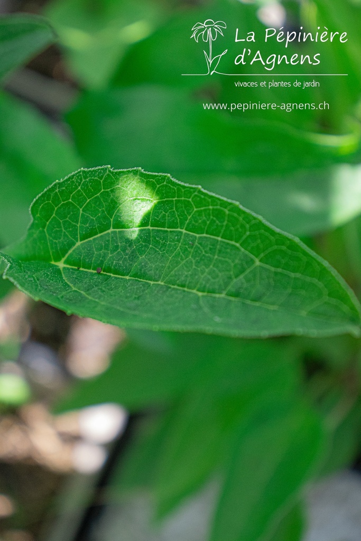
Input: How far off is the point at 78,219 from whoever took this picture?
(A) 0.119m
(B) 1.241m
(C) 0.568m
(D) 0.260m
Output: (A) 0.119m
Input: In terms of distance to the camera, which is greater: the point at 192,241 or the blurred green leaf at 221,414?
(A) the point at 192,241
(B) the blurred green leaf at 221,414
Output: (B) the blurred green leaf at 221,414
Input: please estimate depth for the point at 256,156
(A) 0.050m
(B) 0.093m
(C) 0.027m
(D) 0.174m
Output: (D) 0.174m
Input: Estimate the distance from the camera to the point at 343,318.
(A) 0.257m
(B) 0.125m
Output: (B) 0.125m
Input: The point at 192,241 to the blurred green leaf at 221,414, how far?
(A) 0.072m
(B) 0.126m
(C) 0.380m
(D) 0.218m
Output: (B) 0.126m
